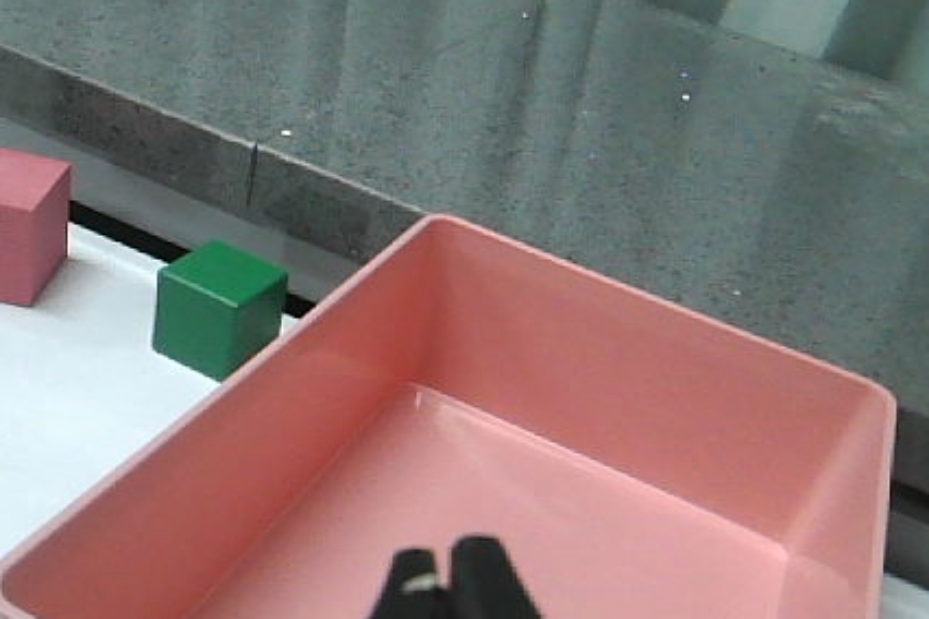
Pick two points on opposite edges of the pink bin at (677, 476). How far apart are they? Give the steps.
Physical size ≈ 29.5 cm
Opposite edges: (29, 541), (882, 549)
Size in the image = √((882 - 29)² + (549 - 541)²) = 853 px
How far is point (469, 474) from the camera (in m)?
0.530
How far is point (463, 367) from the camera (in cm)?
56.7
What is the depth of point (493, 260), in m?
0.535
